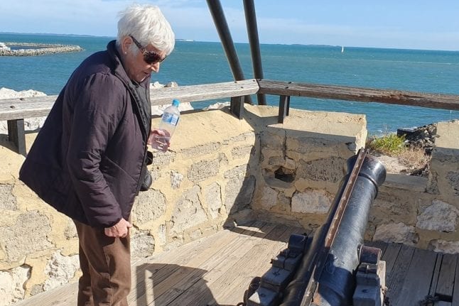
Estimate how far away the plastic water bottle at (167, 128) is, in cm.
295.1
